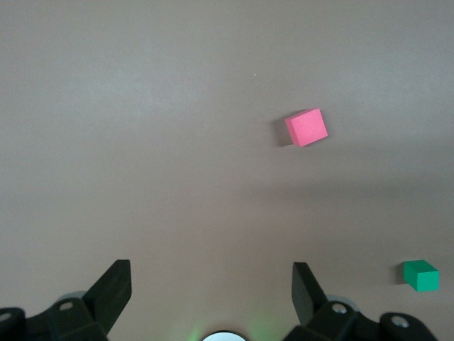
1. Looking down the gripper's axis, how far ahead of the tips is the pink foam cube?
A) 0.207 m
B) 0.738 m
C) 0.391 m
C
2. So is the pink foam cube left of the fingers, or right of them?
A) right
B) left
A
